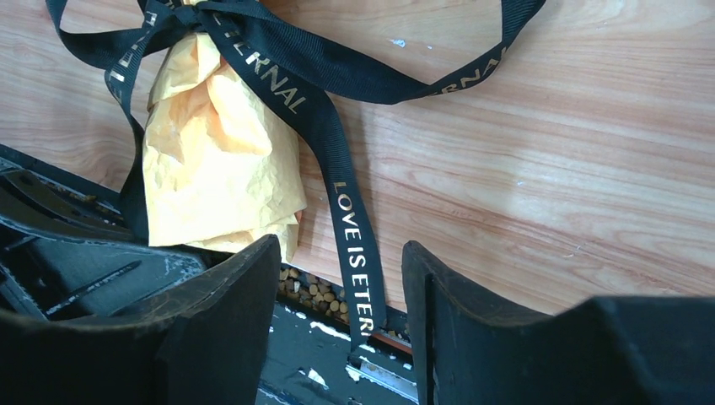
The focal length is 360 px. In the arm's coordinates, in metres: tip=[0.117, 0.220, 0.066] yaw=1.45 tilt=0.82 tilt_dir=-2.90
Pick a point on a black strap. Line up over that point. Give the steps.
Black strap: pixel (291, 63)
Where the gripper would land: (378, 221)
Error right in the picture ≈ -0.024 m
Error up in the picture ≈ 0.076 m
Picture right, in the arm's axes = (cos(yaw), sin(yaw)) = (cos(1.45), sin(1.45)) = (0.121, 0.993)
Picture up, in the arm's axes = (-sin(yaw), cos(yaw)) = (-0.993, 0.121)
Move = error right × picture right + error up × picture up = -0.024 × (0.121, 0.993) + 0.076 × (-0.993, 0.121) = (-0.078, -0.015) m
New position = tip + move = (0.117, 0.220) + (-0.078, -0.015) = (0.039, 0.205) m
Length of the move = √((-0.078)² + (-0.015)²) = 0.079 m
Lined up before the move (within 0.02 m)? 0.079 ≥ 0.02, so no
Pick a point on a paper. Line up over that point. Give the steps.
Paper: pixel (222, 176)
Where the gripper would land: (378, 221)
Error right in the picture ≈ -0.064 m
Error up in the picture ≈ 0.027 m
Picture right, in the arm's axes = (cos(yaw), sin(yaw)) = (cos(1.45), sin(1.45)) = (0.121, 0.993)
Picture up, in the arm's axes = (-sin(yaw), cos(yaw)) = (-0.993, 0.121)
Move = error right × picture right + error up × picture up = -0.064 × (0.121, 0.993) + 0.027 × (-0.993, 0.121) = (-0.035, -0.060) m
New position = tip + move = (0.117, 0.220) + (-0.035, -0.060) = (0.082, 0.160) m
Length of the move = √((-0.035)² + (-0.060)²) = 0.069 m
Lined up before the move (within 0.02 m)? 0.069 ≥ 0.02, so no
